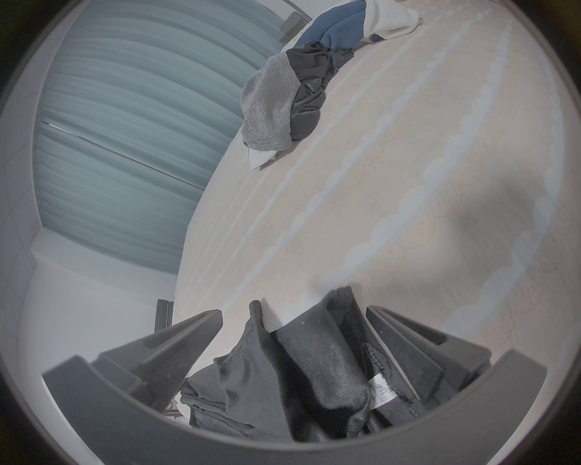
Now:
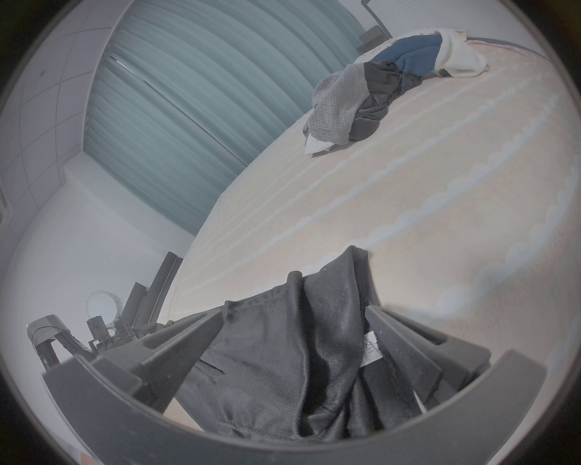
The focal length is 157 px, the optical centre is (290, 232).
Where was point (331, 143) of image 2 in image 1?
[274, 150]
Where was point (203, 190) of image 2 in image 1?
[170, 227]
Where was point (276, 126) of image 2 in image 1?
[221, 141]
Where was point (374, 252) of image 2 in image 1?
[356, 283]
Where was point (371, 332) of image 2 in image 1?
[378, 374]
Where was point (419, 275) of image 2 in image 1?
[414, 303]
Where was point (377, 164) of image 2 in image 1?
[330, 164]
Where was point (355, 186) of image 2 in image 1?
[312, 199]
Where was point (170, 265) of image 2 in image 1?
[164, 311]
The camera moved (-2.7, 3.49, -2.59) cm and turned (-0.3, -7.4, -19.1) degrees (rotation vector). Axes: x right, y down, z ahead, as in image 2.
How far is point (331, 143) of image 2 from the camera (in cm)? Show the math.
In image 1: (274, 150)
Lens distortion: too large to triangulate
Estimated depth ≈ 26.1 cm
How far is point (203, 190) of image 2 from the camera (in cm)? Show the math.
In image 1: (170, 227)
Lens distortion: too large to triangulate
Estimated depth ≈ 179.6 cm
